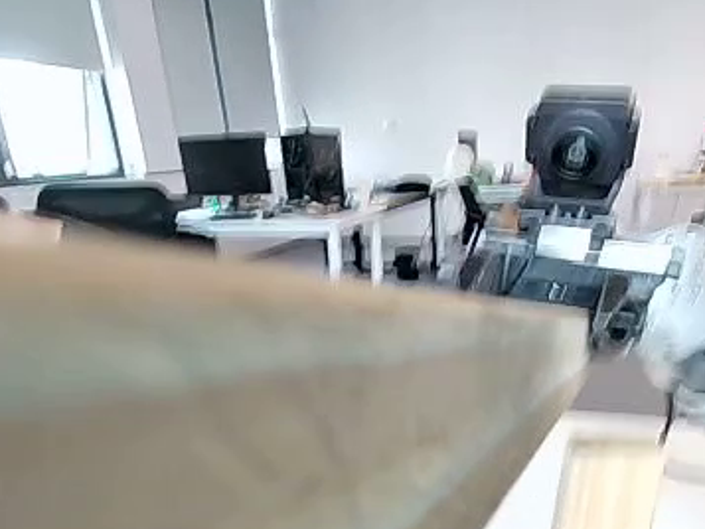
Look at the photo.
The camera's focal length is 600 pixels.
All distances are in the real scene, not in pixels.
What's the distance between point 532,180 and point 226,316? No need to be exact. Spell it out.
twenty-eight centimetres

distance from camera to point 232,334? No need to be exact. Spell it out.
four centimetres

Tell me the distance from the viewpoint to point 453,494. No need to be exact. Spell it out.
six centimetres

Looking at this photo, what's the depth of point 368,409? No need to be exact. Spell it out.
five centimetres

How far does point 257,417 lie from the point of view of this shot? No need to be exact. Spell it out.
four centimetres

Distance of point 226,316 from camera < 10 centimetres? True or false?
true

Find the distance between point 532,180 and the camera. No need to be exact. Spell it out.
thirty centimetres

